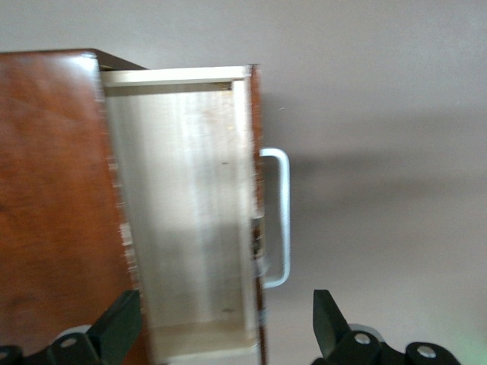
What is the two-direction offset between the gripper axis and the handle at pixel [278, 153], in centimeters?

It's 4.5cm right and 8.3cm up.

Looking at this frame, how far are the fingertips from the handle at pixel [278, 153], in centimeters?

18.9cm from the fingertips.

